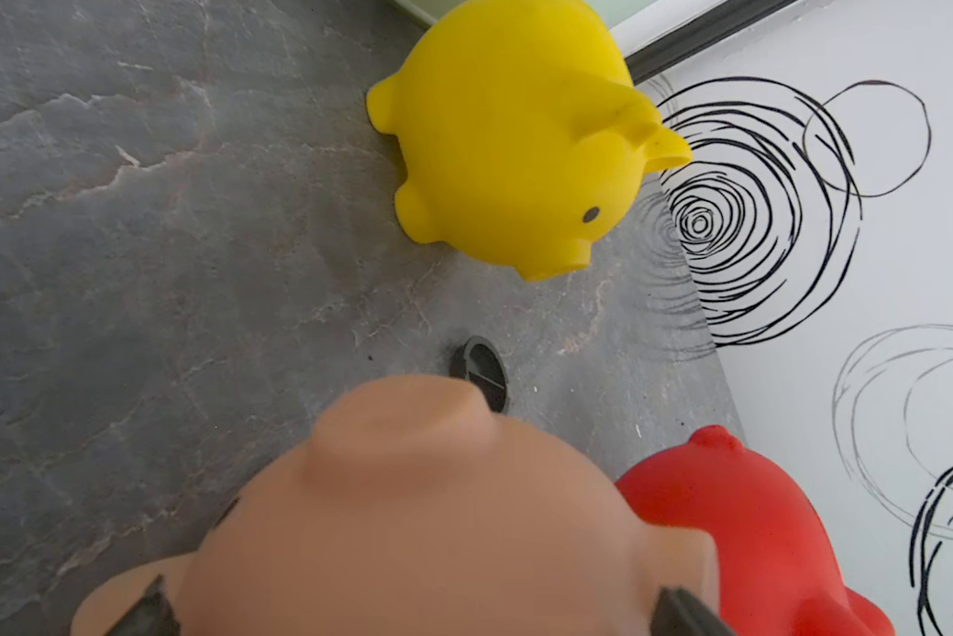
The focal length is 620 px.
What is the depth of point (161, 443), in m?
0.157
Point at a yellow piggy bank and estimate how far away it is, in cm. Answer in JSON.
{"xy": [512, 108], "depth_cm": 23.4}
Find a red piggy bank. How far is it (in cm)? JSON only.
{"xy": [817, 632], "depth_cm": 24.5}
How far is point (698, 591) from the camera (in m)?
0.100
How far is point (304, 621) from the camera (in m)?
0.083
